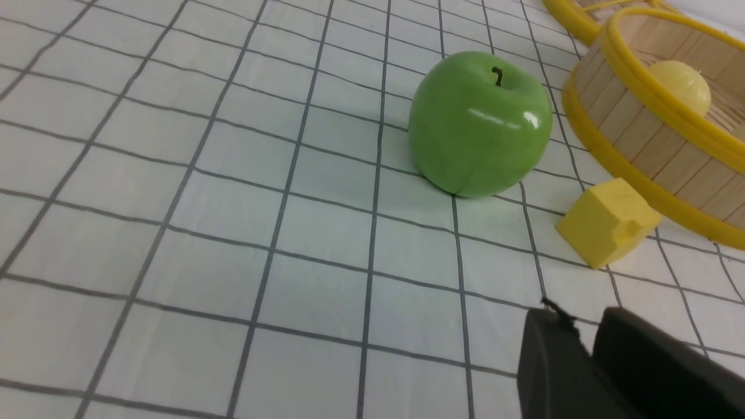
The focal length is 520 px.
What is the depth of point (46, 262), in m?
0.207
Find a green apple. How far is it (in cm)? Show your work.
Position in the image: (479, 117)
Opposite edges: (443, 188), (511, 64)
Span in pixels = sqrt((511 - 443)^2 + (188 - 64)^2) = 141 px
Actual span: about 7.7 cm
Depth = focal length * actual span / span in pixels = 520 * 7.7 / 141 = 28.4 cm
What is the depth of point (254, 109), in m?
0.307
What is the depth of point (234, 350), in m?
0.205
